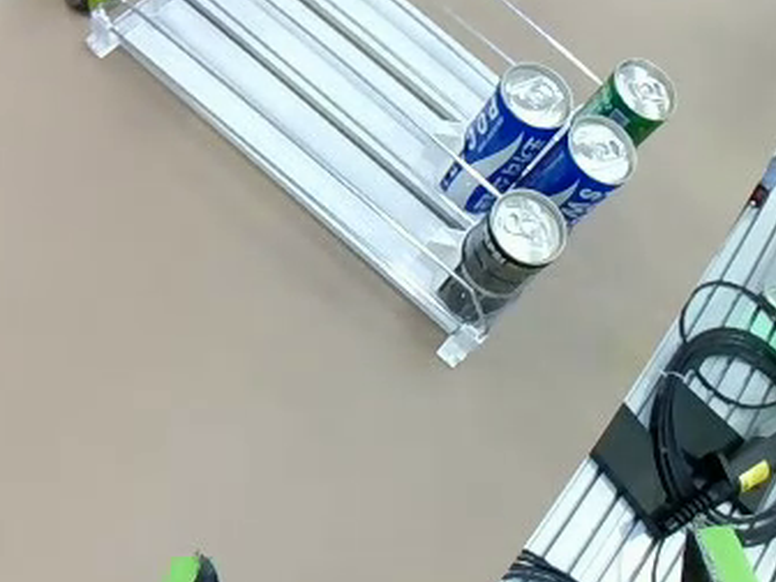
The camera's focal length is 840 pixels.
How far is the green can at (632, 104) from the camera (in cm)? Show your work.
Actual span ≈ 4.7 cm
Edge pixels: (607, 81), (657, 127)
Span in the image = √((657 − 607)² + (127 − 81)²) = 68 px
Depth = focal length × actual span / span in the image = 840 × 4.7 / 68 = 58.1 cm
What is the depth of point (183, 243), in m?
0.583
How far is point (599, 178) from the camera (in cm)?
52.7
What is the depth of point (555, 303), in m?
0.654
